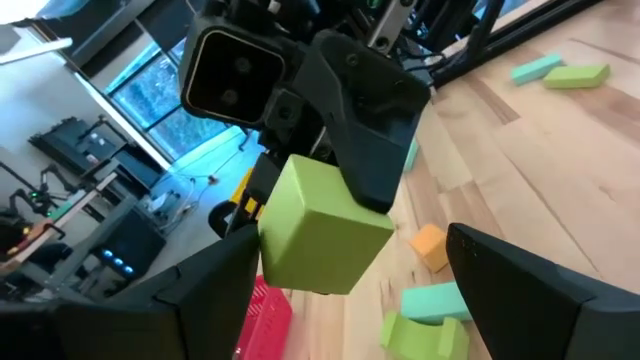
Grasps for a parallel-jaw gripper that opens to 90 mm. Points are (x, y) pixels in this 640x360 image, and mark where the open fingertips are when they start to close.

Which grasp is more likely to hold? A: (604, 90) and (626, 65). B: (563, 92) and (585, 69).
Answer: B

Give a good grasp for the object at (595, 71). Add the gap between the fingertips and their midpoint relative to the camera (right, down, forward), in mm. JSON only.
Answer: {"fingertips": [[564, 98], [593, 63]], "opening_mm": 75, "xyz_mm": [322, -130, 404]}

